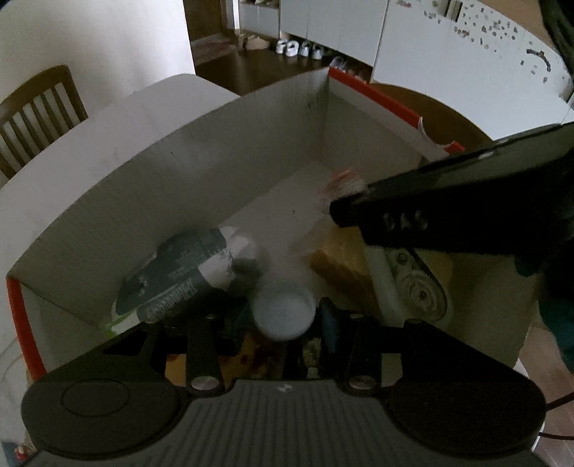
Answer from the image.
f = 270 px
how far away is the round white lid from the camera in this shot
Tell me briefly. Don't guess: give 'not visible' if it isn't shown.
Close to 13.8 cm.
How much distance separates the camera from the surface at [419, 37]? Tell me briefly.
Depth: 110.4 cm.
Does this frame include the box? Write 1 for yes and 0 for no.
1
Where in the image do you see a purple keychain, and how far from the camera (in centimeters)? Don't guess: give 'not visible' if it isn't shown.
not visible
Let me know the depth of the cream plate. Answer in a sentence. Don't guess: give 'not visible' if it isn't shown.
not visible
What's the camera depth reading for the surface at [335, 344]? Answer in a sentence.
The surface at [335, 344] sits about 10.2 cm away.
